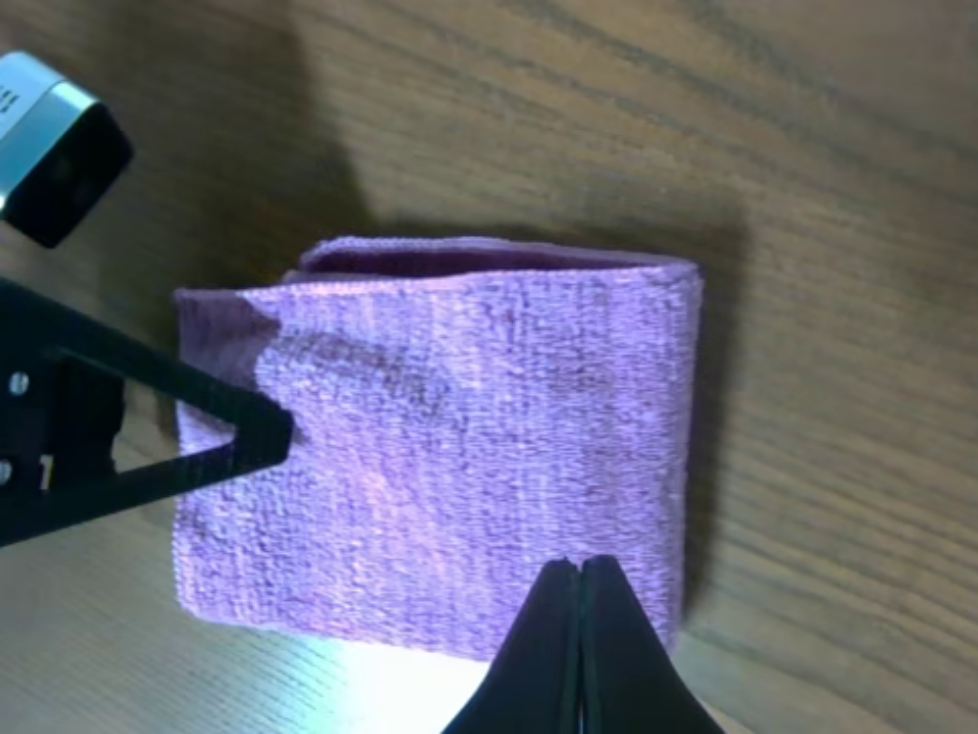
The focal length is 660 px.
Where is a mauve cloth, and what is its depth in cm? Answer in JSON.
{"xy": [475, 363], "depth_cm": 19.0}
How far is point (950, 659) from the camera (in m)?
0.189
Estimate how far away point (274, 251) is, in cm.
23.6
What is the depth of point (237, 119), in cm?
23.6
